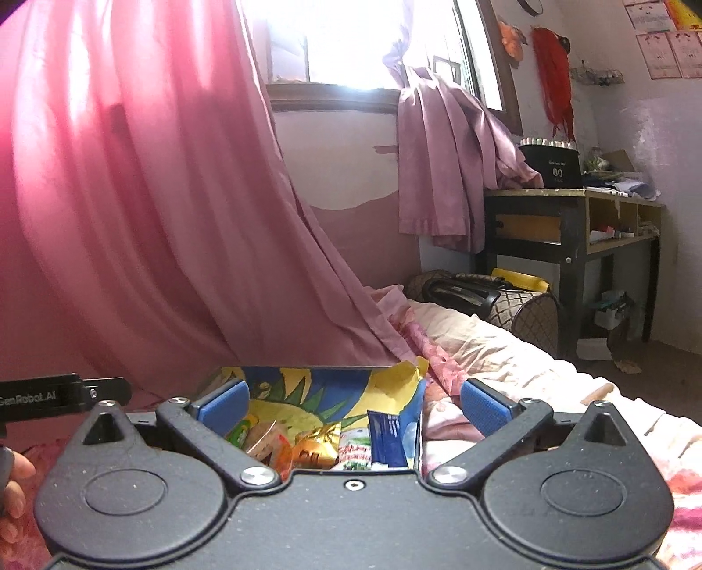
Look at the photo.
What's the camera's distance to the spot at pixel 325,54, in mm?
690 millimeters.
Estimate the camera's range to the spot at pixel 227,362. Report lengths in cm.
63.3 centimeters.
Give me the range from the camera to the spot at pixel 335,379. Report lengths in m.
0.510 meters.
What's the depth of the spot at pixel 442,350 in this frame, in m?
0.511 meters.
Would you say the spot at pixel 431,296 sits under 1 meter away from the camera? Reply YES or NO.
YES.
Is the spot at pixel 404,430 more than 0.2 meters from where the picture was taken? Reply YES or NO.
YES.
